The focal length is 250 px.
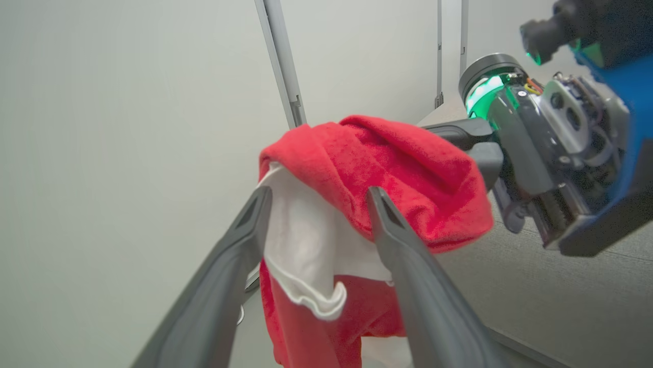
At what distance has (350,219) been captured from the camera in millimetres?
100

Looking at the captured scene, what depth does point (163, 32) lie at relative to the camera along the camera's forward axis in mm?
463

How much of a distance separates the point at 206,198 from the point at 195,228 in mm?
74

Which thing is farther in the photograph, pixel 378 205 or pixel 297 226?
pixel 297 226

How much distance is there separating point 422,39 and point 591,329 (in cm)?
128.9

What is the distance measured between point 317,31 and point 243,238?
796mm

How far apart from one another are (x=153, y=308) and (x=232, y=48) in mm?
618

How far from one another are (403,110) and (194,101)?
3.223ft

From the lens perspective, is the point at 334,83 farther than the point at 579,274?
Yes

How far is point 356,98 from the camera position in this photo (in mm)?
943

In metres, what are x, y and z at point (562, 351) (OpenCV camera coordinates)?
(0.358, 0.267, 0.353)

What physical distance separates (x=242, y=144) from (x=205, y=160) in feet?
0.328

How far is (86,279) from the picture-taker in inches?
17.45

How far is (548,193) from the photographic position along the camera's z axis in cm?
11.1

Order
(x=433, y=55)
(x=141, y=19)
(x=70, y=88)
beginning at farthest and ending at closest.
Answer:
(x=433, y=55), (x=141, y=19), (x=70, y=88)

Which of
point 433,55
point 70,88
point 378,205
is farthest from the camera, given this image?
point 433,55

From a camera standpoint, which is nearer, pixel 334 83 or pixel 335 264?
pixel 335 264

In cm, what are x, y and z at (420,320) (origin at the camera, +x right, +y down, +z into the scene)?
(2.1, 3.3, 5.6)

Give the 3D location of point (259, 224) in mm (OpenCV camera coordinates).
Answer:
(-24, 17, 88)

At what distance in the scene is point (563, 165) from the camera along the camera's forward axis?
0.100m

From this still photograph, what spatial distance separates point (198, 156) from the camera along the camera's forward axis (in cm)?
55.8

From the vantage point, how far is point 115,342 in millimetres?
495

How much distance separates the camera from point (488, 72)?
0.168m
